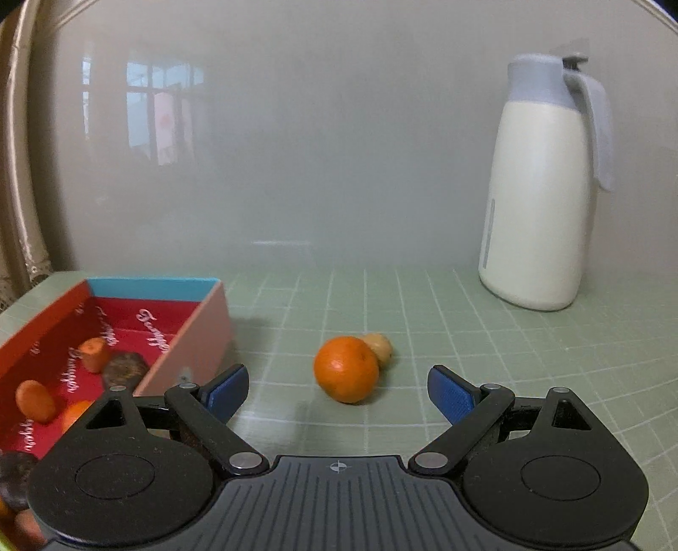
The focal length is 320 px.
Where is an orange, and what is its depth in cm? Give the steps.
Position in the image: (346, 369)
Edge pixels: (323, 345), (371, 393)
Size in the image = √((371 - 323)² + (393 - 345)²) = 68 px
Real size ≈ 4.2 cm
Depth = focal length × real size / size in the image = 320 × 4.2 / 68 = 19.8 cm
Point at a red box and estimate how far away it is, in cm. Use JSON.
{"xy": [187, 339], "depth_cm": 17.3}
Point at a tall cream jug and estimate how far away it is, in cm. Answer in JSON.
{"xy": [543, 199], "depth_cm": 23.9}
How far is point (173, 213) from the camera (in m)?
0.41
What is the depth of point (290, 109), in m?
0.34
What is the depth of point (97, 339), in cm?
20.8
